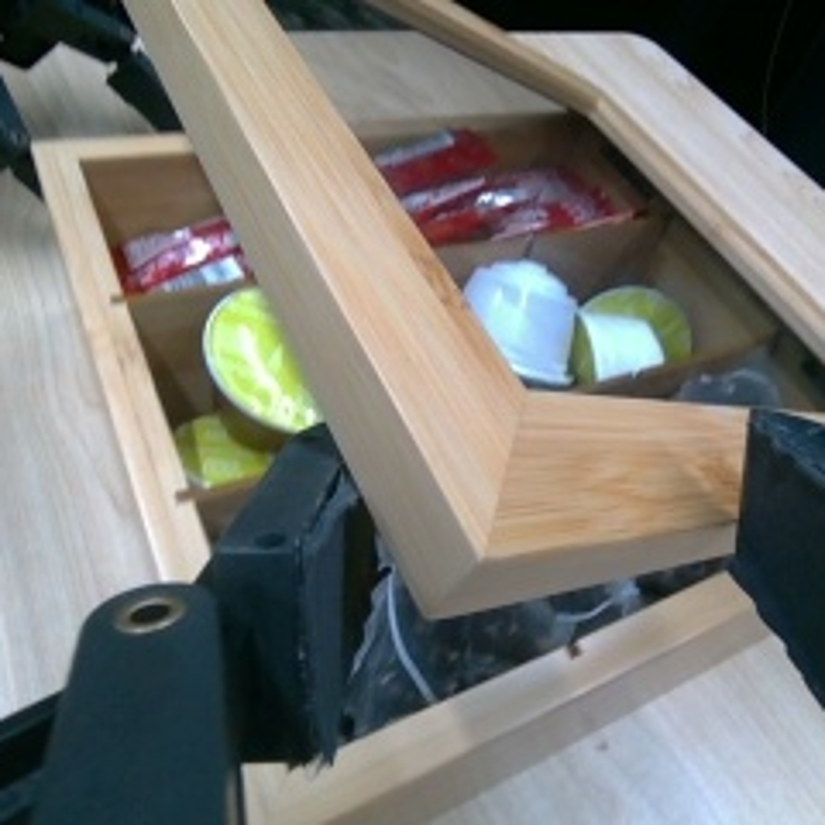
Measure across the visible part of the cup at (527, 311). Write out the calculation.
Physical size ≈ 4.6 cm
Opposite edges: (495, 263), (570, 374)
Size in the image = √((570 - 495)² + (374 - 263)²) = 134 px
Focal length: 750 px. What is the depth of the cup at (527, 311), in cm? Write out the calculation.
Depth = focal length · physical size / size in the image = 750 · 4.6 / 134 = 25.7 cm
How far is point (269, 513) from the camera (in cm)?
7.6
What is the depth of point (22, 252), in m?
0.307
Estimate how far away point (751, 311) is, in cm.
28.2
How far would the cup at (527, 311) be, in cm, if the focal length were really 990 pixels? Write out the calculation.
Depth = focal length · physical size / size in the image = 990 · 4.6 / 134 = 34.0 cm
